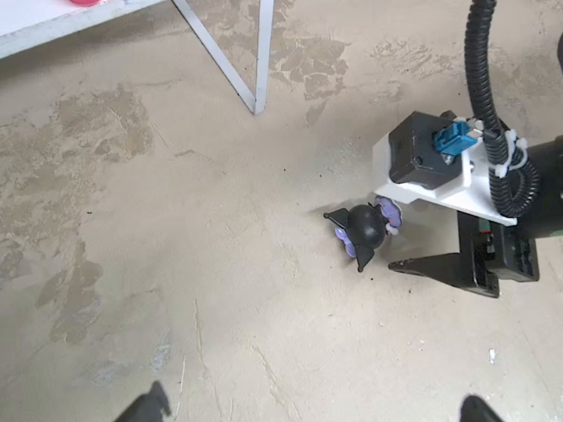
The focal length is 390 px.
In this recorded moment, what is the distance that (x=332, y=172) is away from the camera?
0.375 m

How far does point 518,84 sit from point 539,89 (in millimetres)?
26

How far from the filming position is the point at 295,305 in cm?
32.6

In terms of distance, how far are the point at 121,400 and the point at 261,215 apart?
165 mm

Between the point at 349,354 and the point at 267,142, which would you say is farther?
the point at 267,142

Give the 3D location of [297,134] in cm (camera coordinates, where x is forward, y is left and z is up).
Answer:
(38.9, -1.7, 7.2)

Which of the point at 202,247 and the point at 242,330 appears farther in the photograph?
the point at 202,247

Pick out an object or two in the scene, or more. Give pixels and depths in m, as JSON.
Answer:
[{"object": "black-and-purple toy", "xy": [366, 227], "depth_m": 0.323}]

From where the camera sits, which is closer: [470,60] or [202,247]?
[470,60]

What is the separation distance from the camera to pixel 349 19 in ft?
1.501

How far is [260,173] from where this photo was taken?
36.9 centimetres

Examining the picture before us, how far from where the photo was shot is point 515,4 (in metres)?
0.498

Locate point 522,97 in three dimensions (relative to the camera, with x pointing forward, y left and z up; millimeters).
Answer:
(435, -283, 125)

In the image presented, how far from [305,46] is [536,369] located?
1.216ft

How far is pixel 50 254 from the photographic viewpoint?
1.075 feet

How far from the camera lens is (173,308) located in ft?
1.046

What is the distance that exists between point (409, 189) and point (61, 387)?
0.268 metres

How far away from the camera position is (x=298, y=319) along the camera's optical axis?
1.056ft
